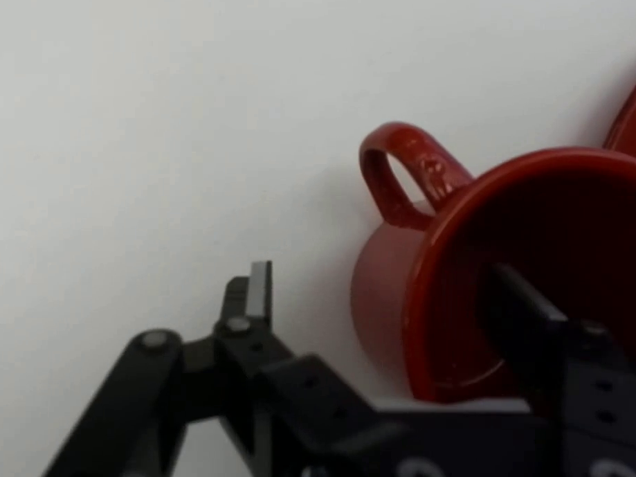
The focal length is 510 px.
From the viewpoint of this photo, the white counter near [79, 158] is 18.9 centimetres away.
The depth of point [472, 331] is 20.7 centimetres.
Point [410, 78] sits 21.1 centimetres from the camera.
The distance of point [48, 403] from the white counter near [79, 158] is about 9.4 centimetres.
